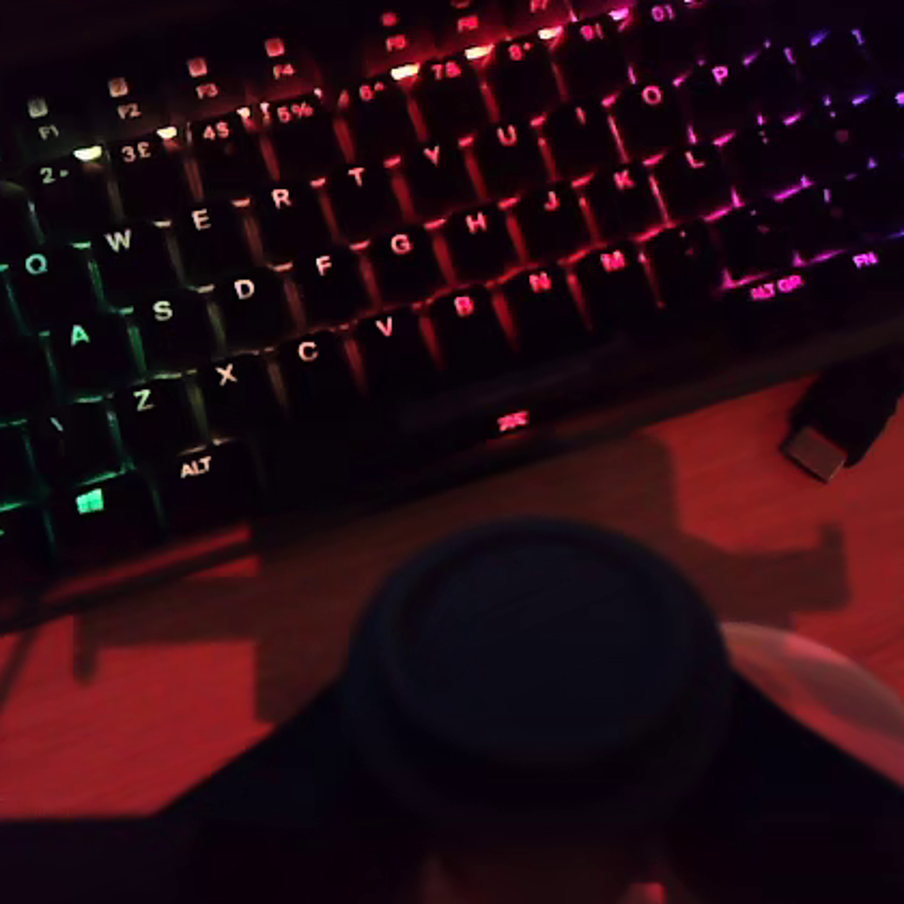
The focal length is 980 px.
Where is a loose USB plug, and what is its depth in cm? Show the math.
Pixel: (851, 416)
Endpoints: (801, 468), (893, 345)
Span in pixels = √((893 − 801)² + (468 − 345)²) = 154 px
Actual span ≈ 4.2 cm
Depth = focal length × actual span / span in pixels = 980 × 4.2 / 154 = 26.7 cm
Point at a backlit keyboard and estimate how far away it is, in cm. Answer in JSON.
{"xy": [446, 235], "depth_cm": 23.3}
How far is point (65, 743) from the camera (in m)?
0.22
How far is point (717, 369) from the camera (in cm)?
23.5
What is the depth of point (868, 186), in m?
0.24
